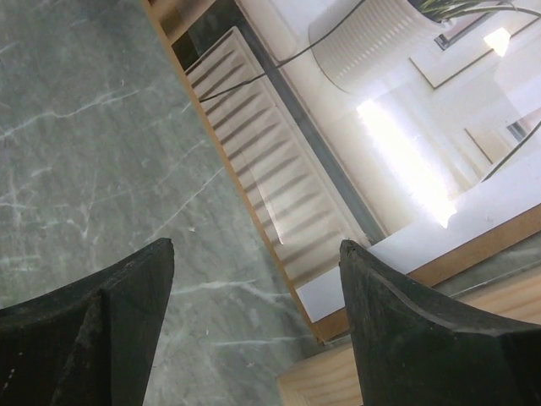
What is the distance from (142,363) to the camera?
11.2 centimetres

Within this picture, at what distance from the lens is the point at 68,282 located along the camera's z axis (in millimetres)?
252

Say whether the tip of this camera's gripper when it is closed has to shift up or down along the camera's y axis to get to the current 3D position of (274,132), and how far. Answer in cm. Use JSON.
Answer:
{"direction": "up", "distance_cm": 5.3}

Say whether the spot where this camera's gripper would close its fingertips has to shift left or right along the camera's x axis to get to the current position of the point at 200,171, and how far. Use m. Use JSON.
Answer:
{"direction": "left", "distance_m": 0.033}

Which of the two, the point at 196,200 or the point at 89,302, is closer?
the point at 89,302

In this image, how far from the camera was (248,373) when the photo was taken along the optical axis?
18.1 cm

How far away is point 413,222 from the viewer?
0.479 ft

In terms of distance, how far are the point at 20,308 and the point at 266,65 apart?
0.491 ft

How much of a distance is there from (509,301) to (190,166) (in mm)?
161

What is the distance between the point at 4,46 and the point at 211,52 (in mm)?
241

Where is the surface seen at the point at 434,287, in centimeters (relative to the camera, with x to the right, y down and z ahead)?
(6.4, 3.3, 14.3)

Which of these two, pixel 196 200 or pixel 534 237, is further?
pixel 196 200

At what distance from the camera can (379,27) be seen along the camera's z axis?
158 mm

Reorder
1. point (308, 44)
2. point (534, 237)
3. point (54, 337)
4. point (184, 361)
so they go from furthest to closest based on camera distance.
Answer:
point (184, 361)
point (308, 44)
point (534, 237)
point (54, 337)

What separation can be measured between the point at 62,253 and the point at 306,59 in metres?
0.212

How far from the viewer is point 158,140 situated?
0.729 feet

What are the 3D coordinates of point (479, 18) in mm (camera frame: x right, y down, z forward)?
(80, -71, 140)

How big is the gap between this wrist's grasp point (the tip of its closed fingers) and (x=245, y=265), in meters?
0.041

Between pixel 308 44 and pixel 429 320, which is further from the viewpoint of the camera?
pixel 308 44

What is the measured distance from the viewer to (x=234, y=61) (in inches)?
7.62

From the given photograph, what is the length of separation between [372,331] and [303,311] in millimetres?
73

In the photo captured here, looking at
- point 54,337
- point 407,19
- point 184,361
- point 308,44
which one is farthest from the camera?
point 184,361

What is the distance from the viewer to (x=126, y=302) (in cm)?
9.9

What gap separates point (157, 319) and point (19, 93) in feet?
0.907

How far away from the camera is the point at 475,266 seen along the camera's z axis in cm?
13.7

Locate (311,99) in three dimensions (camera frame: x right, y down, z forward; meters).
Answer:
(0.019, -0.048, 0.171)

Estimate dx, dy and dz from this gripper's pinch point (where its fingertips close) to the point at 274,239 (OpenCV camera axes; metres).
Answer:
(0.008, 0.000, 0.030)
